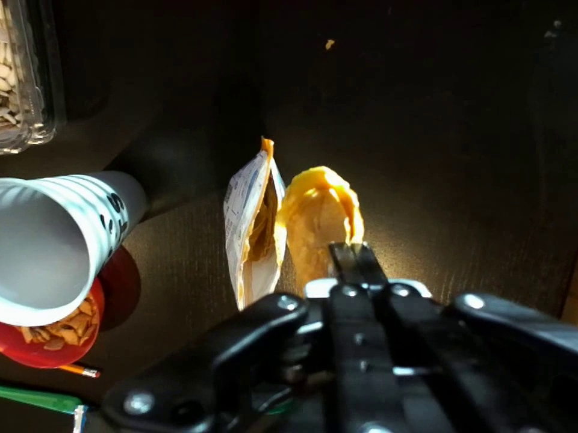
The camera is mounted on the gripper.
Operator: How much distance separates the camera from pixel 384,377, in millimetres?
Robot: 85 mm
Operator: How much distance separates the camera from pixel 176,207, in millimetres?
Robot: 445 mm
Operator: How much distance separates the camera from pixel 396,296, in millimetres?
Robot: 125 mm
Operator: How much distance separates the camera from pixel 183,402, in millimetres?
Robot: 86 mm
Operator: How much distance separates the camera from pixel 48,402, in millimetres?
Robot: 488 mm
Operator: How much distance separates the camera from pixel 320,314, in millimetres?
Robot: 124 mm
